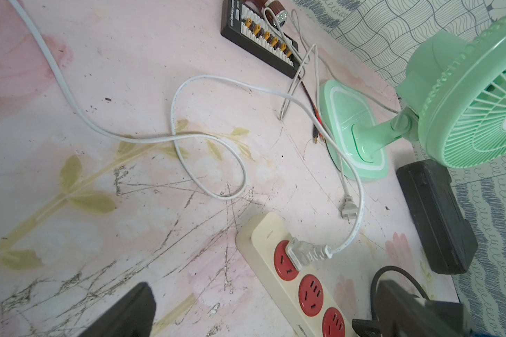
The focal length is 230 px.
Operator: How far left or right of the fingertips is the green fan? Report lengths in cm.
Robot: 24.1 cm to the right
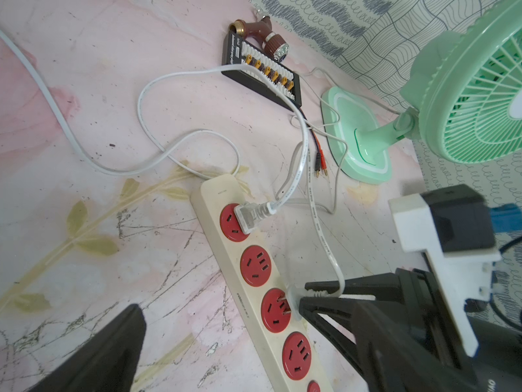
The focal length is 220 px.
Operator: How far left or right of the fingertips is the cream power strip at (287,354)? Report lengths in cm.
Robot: 3.6 cm to the right
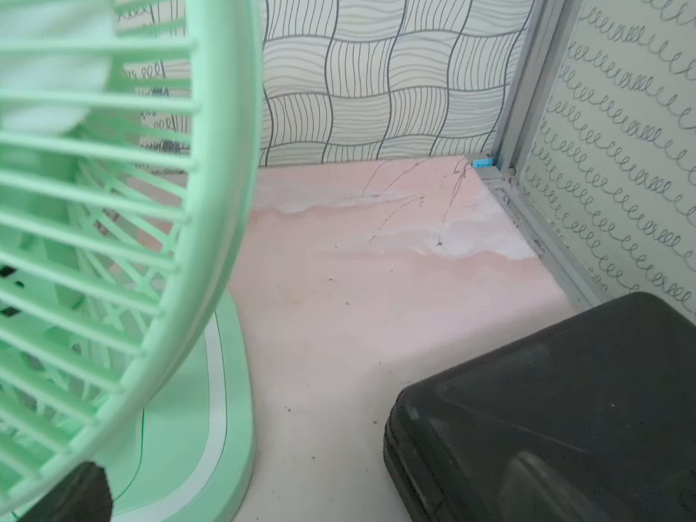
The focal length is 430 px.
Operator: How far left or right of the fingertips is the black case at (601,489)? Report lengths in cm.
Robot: 12.6 cm to the right
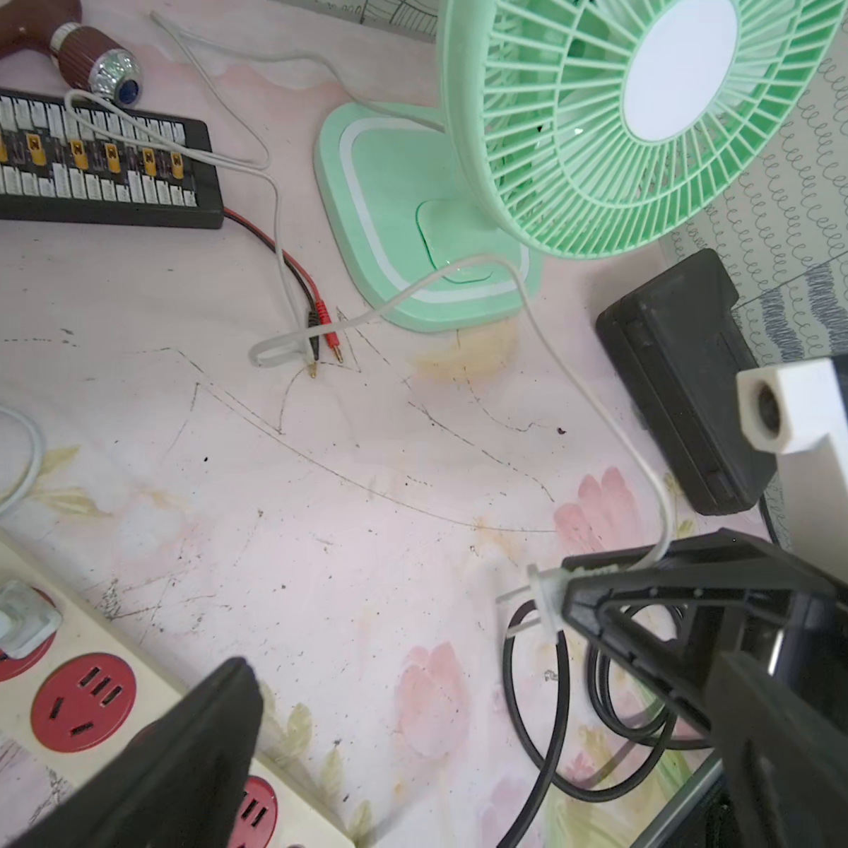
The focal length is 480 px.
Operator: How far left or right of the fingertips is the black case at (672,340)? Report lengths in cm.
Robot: 18.3 cm to the right
